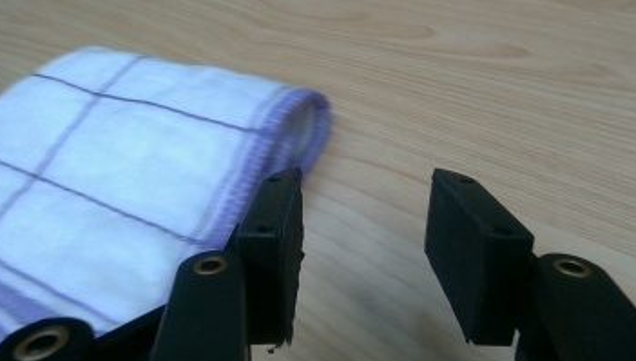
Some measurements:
Measured point to point, the cloth at (116, 165) and the surface at (495, 57) are 0.182 m apart.
Seen from the camera, the cloth at (116, 165) lies at a depth of 0.158 m.
Between the surface at (553, 40) and the surface at (586, 265), the one that comes first in depth is the surface at (586, 265).
Out of the surface at (495, 57) and the surface at (377, 349), the one further from the camera is the surface at (495, 57).
